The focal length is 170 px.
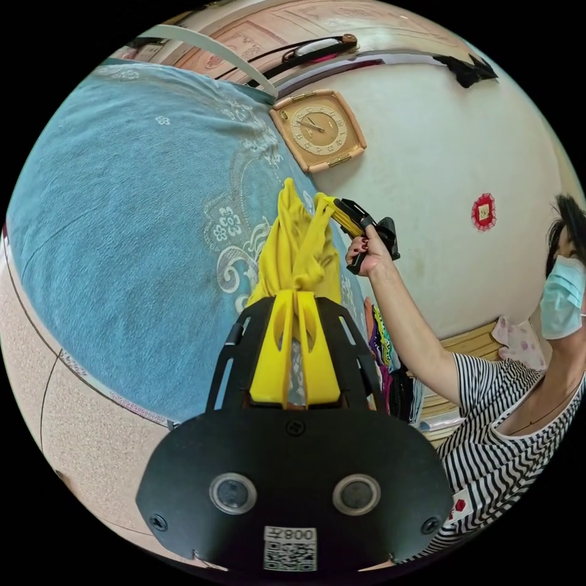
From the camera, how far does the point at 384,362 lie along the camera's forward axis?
1388 mm

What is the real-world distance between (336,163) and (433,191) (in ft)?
2.568

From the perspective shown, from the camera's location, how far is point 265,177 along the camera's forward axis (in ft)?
1.345

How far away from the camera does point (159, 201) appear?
13.8 centimetres

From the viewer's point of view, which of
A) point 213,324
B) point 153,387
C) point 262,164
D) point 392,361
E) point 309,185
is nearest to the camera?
point 153,387

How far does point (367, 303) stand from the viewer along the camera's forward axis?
160.1 centimetres

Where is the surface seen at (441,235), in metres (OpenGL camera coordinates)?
(1.243, 0.522, -1.076)

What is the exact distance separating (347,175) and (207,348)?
1.278 meters

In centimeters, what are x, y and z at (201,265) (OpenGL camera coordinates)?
(-11.0, 3.8, -18.2)

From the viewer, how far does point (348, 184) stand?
1008mm

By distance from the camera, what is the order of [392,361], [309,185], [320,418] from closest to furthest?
1. [320,418]
2. [309,185]
3. [392,361]

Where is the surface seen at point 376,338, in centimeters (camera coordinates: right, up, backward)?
(71.4, -35.2, -135.6)

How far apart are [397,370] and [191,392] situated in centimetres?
204.5

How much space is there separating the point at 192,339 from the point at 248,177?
1.180 ft

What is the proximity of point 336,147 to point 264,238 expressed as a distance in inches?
37.94

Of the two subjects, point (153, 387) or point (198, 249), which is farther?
point (198, 249)

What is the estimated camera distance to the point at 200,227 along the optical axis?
0.625 ft

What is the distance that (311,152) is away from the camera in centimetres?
78.2

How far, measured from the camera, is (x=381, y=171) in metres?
0.888

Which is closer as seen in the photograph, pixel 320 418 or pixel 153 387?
pixel 320 418

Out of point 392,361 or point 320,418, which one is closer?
point 320,418

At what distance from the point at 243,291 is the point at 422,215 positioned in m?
1.464

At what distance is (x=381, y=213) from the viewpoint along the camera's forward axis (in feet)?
3.610
